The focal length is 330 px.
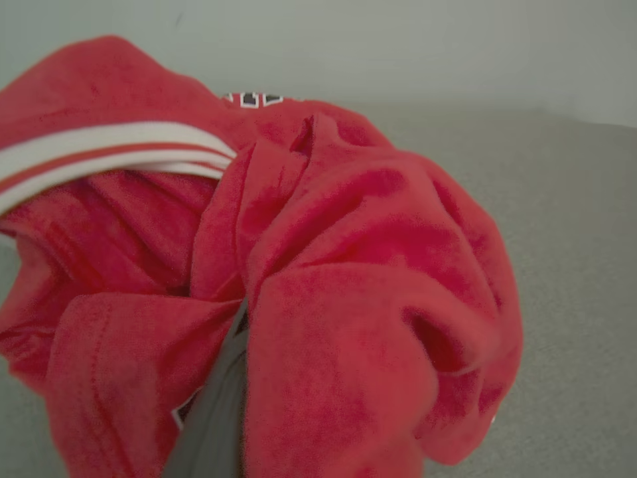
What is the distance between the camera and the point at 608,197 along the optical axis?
0.327m

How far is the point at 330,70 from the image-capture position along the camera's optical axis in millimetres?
422

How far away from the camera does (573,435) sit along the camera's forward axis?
0.577 feet

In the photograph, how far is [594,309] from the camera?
232 mm

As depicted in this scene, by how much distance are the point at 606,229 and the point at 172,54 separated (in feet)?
1.482

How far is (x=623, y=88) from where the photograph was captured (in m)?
0.593

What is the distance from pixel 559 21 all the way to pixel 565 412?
0.490m

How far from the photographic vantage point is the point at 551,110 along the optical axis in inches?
23.14

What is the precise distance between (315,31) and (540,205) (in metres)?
0.293

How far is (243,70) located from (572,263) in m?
0.377

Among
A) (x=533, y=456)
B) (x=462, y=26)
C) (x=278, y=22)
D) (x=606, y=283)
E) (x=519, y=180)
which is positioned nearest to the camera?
(x=533, y=456)

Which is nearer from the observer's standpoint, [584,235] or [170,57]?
[584,235]

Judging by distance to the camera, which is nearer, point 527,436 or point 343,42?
point 527,436

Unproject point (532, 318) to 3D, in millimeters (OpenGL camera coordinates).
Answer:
(135, -51, -215)

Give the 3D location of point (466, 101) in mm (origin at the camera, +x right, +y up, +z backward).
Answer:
(218, 205, -522)

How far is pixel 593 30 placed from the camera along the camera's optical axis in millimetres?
474

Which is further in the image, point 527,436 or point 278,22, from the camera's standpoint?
point 278,22

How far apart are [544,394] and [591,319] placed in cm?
7.6

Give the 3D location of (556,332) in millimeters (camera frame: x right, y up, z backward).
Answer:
(150, -59, -213)

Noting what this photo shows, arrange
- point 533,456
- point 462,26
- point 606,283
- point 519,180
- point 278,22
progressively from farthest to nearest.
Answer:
point 462,26 → point 278,22 → point 519,180 → point 606,283 → point 533,456

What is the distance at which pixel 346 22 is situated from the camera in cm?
38.1

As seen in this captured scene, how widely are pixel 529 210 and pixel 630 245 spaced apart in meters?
0.094

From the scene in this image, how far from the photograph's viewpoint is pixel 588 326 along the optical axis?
0.730 ft
